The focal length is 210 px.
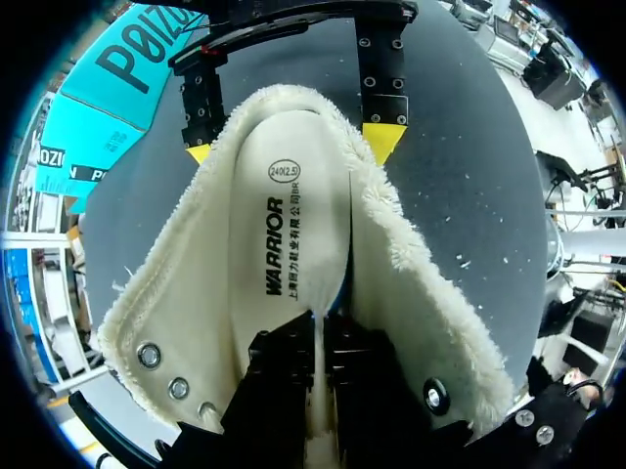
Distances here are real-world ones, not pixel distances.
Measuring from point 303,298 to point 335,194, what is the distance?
5.2cm

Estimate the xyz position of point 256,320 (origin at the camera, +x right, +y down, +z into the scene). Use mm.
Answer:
(-32, 42, 99)

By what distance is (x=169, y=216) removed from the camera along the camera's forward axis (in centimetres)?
14.5

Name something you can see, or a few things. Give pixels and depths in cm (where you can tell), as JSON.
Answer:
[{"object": "shoe", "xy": [416, 283]}, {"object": "insole", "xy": [294, 225], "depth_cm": 9.8}]

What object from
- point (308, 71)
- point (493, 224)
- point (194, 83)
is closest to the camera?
point (194, 83)

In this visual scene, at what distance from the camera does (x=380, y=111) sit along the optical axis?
71 millimetres

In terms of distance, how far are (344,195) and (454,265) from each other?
0.266ft

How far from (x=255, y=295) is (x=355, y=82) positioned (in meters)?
0.158

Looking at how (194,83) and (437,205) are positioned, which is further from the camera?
(437,205)

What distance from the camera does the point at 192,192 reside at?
0.240 feet

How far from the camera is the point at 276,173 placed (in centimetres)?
9.6

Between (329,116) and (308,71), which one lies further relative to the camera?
(308,71)

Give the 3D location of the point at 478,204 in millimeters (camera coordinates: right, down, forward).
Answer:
(105, -23, 104)

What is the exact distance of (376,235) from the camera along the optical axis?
79 millimetres

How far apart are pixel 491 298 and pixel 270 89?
7.21 inches

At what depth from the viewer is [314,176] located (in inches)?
3.73

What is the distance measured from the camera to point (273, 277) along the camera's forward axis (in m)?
0.099

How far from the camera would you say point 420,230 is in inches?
4.38
